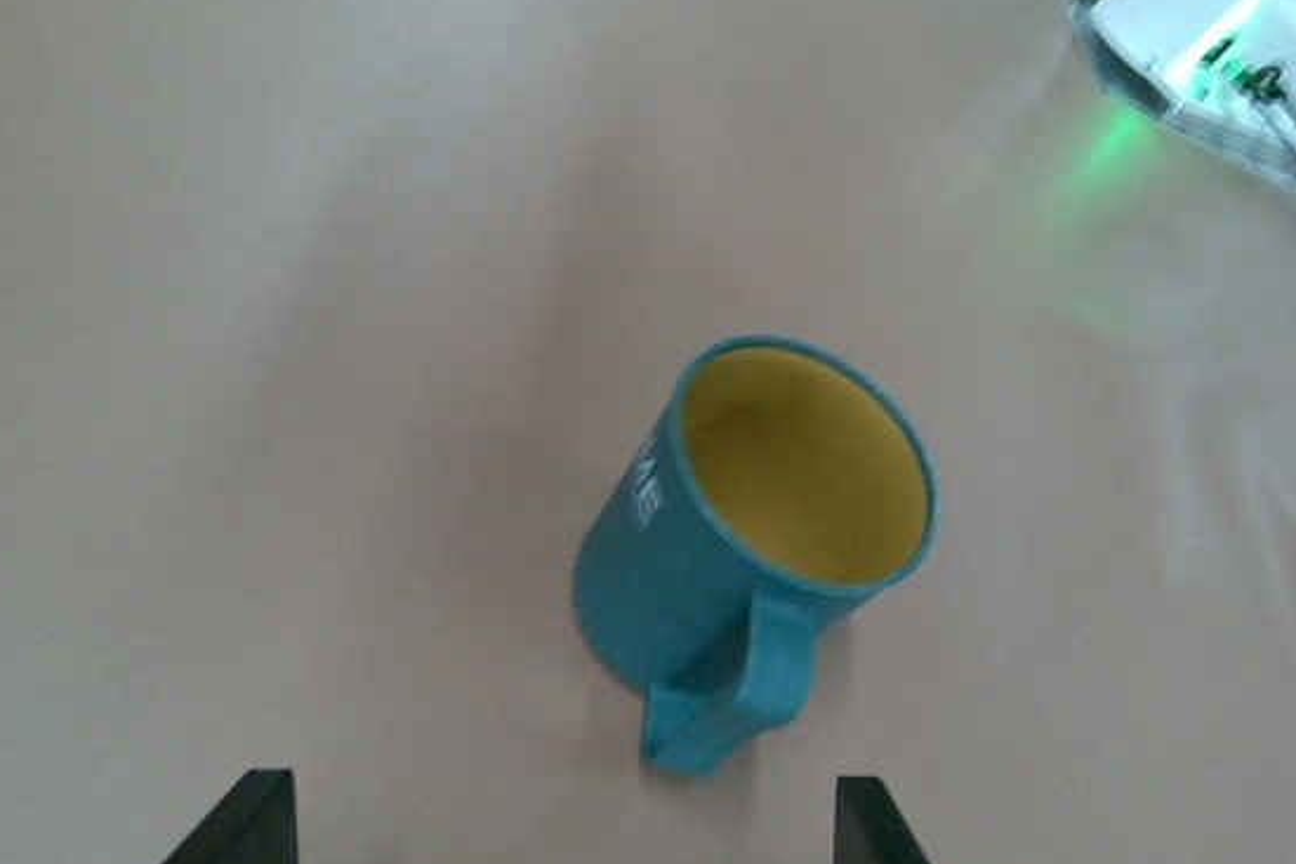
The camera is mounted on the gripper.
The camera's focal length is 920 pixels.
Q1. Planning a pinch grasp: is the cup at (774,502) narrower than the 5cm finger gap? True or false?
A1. False.

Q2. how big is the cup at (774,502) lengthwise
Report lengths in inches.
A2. 4.7

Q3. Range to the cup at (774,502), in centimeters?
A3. 30.4

